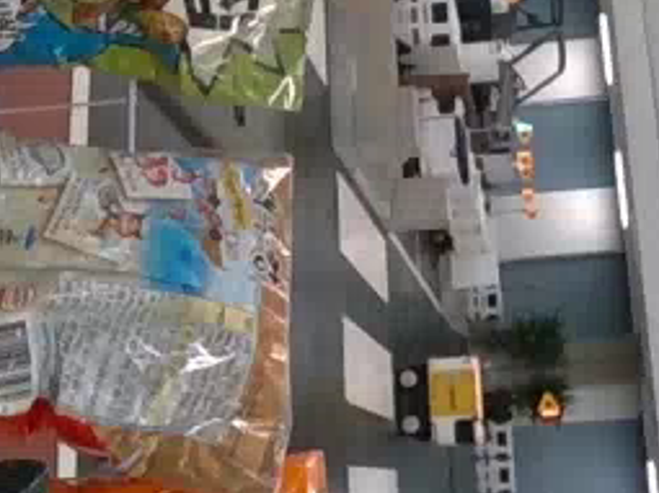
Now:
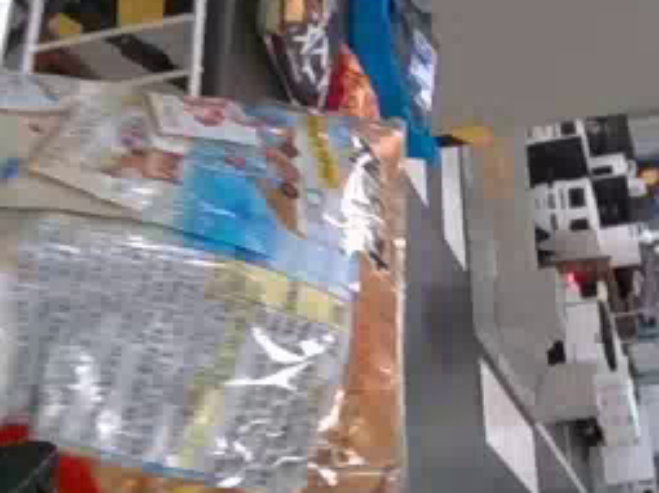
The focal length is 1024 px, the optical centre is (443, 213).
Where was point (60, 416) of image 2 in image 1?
[72, 396]
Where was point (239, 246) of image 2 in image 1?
[184, 284]
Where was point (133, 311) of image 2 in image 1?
[117, 329]
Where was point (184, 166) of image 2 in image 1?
[144, 224]
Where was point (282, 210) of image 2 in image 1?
[211, 251]
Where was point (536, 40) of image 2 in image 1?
out of view
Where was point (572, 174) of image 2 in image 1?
out of view
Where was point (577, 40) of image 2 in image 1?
out of view
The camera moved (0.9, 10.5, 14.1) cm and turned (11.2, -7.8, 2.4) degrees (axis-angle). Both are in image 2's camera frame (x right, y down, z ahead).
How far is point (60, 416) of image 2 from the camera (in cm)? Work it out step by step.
Match in image 1: (72, 396)
Lens distortion: small
Without the rotation = (72, 396) rotated by (-11.2, 7.8, -2.4) degrees = (220, 614)
Parallax in y = 614 - 416 = 198 px
Pixels from centre = 614 - 213 = 401 px
Depth = (focal length × move down - pixels from centre × move ahead) / parallax = (1024 × 10.5 - 401 × 14.1) / 198 = (10752 - 5654.1) / 198 = 5097.9 / 198 = 25.7 cm
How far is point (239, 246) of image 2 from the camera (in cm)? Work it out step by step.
Match in image 1: (184, 284)
Lens distortion: small
Without the rotation = (184, 284) rotated by (-11.2, 7.8, -2.4) degrees = (330, 495)
Parallax in y = 495 - 246 = 249 px
Pixels from centre = 495 - 213 = 282 px
Depth = (focal length × move down - pixels from centre × move ahead) / parallax = (1024 × 10.5 - 282 × 14.1) / 249 = (10752 - 3976.2) / 249 = 6775.8 / 249 = 27.2 cm
